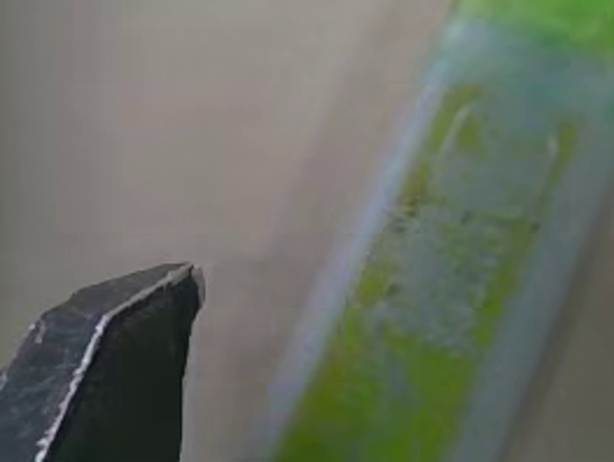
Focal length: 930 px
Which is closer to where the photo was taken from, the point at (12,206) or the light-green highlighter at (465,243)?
Of the light-green highlighter at (465,243) and the point at (12,206), the one nearer the lens is the light-green highlighter at (465,243).
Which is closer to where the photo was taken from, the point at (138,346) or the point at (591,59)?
Of the point at (591,59) and the point at (138,346), the one nearer the lens is the point at (138,346).
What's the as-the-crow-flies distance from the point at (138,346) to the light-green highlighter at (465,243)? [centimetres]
As the crow flies, the point at (138,346) to the light-green highlighter at (465,243) is 3.8 cm.
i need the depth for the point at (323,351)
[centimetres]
The point at (323,351) is at a depth of 10.0 cm.
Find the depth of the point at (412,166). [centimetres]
From where the picture was taken, the point at (412,166) is about 10.3 cm away.
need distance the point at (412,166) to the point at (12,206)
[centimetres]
The point at (412,166) and the point at (12,206) sit about 5.3 cm from each other.
